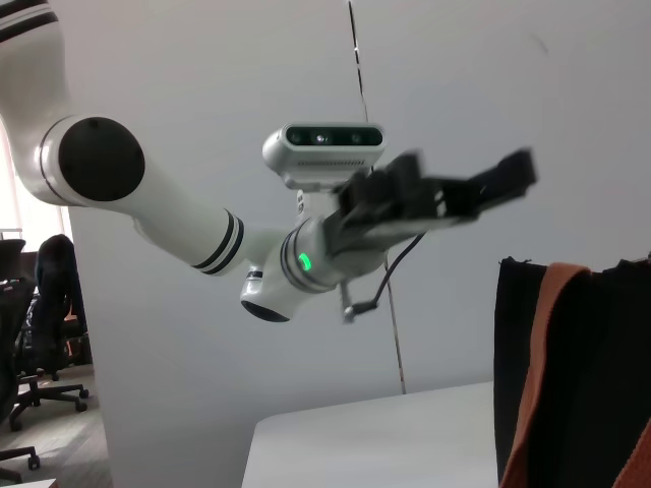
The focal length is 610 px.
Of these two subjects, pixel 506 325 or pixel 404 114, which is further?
pixel 404 114

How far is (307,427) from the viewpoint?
0.761 meters

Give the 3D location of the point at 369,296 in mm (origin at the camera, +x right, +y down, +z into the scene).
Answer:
(51, 69, 835)

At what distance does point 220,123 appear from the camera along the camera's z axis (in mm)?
817

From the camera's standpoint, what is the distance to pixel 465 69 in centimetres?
83.6

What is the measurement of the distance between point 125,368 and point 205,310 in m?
0.130

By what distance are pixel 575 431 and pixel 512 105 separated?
680 millimetres

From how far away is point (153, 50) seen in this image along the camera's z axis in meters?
0.809

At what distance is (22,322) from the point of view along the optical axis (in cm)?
273.3

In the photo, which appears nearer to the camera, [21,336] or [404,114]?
[404,114]

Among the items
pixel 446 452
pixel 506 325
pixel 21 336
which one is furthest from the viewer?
pixel 21 336

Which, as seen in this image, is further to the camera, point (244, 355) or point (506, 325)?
point (244, 355)

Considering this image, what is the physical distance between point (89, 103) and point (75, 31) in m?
0.093

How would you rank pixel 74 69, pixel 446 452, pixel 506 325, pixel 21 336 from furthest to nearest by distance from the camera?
1. pixel 21 336
2. pixel 74 69
3. pixel 446 452
4. pixel 506 325

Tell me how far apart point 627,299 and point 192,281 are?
667 mm

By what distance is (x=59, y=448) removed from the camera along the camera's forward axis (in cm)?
248.0

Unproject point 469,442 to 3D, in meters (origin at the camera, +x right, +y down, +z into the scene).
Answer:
(0.144, 0.208, 0.654)

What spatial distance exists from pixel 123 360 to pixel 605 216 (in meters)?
0.681

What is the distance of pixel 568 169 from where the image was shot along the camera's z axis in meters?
0.848

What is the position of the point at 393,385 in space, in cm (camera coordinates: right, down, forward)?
(8.3, 19.2, 84.3)

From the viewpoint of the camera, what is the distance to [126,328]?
82.1 centimetres

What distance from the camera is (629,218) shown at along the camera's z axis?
855 millimetres

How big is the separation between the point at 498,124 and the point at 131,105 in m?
0.489
